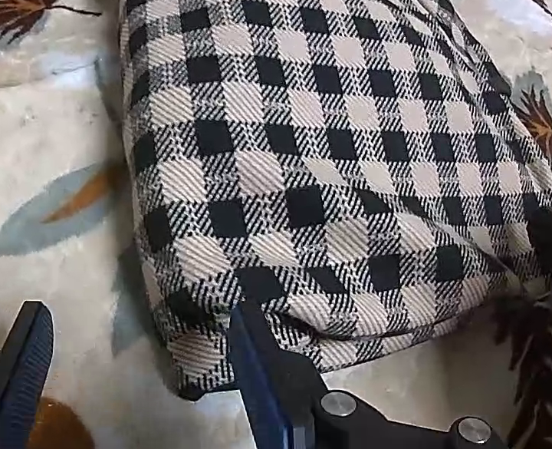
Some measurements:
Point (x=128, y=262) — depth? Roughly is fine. Estimated at 179 mm.
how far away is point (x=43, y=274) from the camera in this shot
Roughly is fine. Approximately 165 mm.
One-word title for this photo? Fabric
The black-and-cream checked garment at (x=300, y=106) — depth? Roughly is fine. 176 mm, roughly.
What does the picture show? A robot gripper is over a folded black-and-cream checked cloth item lying on a pale fabric with a leaf print.
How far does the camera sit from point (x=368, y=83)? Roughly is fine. Its depth is about 193 mm.
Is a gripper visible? Yes, at the bottom.
